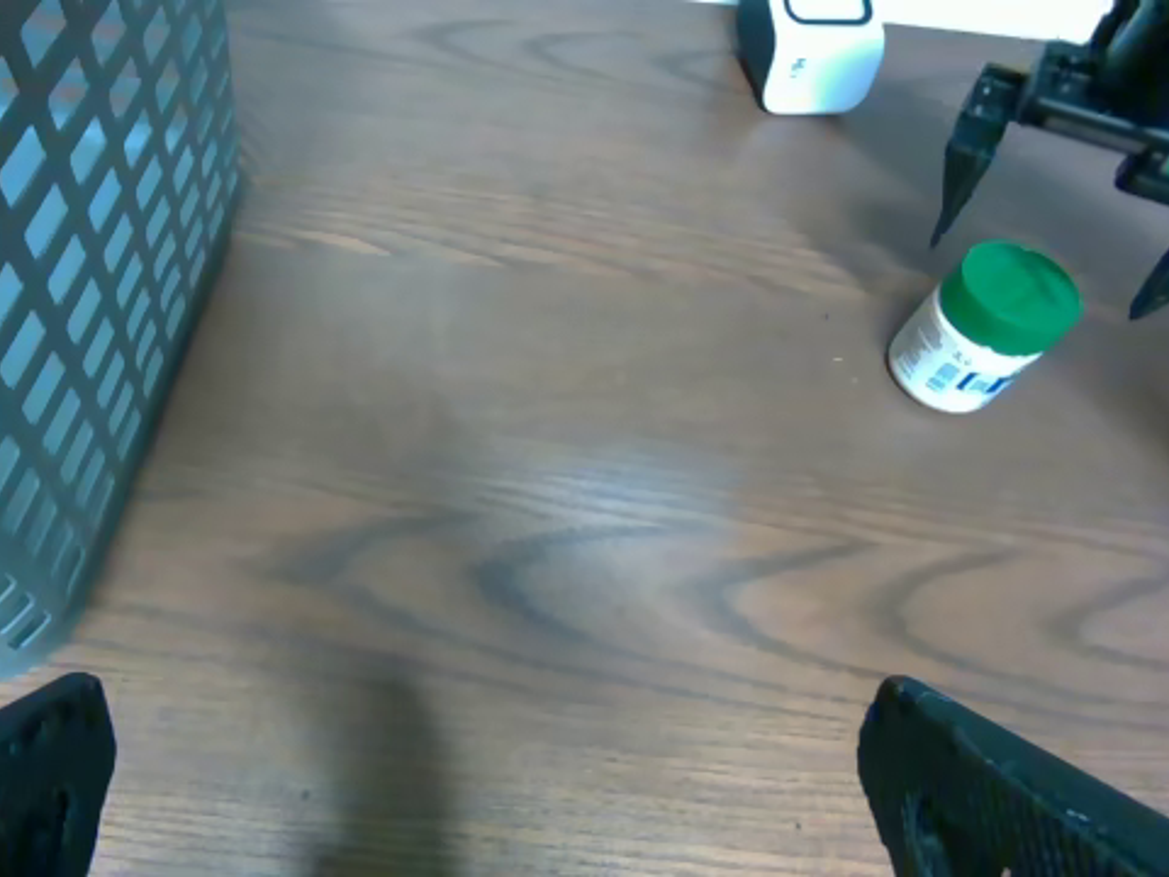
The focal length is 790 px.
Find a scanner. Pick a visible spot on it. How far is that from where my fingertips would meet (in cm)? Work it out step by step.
Where the fingertips would meet: at (473, 719), depth ≈ 9.5 cm
Scanner: at (809, 49), depth ≈ 56.8 cm
Ahead = object depth - fingertip depth = 56.8 - 9.5 = 47.3 cm
Right of the fingertips ≈ 23.8 cm
Down from the fingertips ≈ -31.5 cm
Straight-line distance = √(ahead² + right² + down²) = √(47.3² + 23.8² + (-31.5)²) = 61.6 cm
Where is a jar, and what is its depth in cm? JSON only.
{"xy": [982, 327], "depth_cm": 42.7}
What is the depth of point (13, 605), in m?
0.30
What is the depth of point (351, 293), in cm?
49.2
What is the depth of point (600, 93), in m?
0.62
